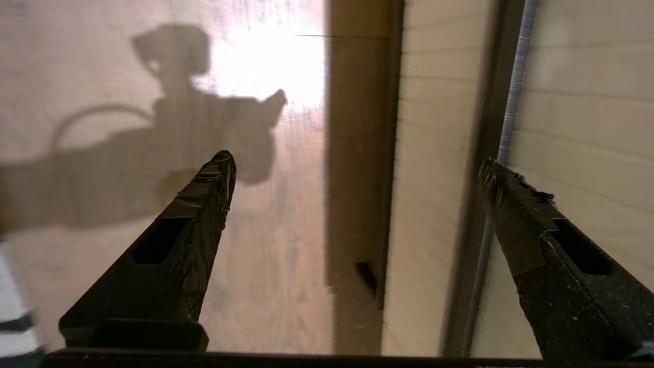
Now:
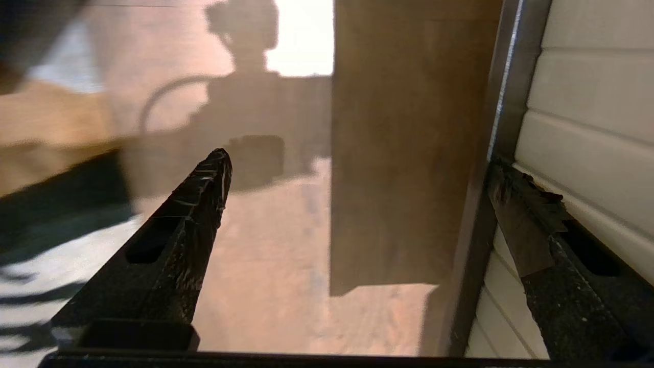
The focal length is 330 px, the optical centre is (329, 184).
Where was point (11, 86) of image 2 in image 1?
out of view
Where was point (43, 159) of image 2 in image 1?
out of view
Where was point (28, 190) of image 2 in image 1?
out of view
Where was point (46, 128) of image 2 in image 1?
out of view
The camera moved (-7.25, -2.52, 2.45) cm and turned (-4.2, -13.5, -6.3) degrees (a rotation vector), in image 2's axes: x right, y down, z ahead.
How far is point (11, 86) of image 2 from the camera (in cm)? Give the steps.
Match in image 1: out of view, so can't triangulate
Depth by eye ~ 36.0 cm
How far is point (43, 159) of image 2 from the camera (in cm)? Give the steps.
Match in image 1: out of view, so can't triangulate
Depth by eye ~ 39.6 cm
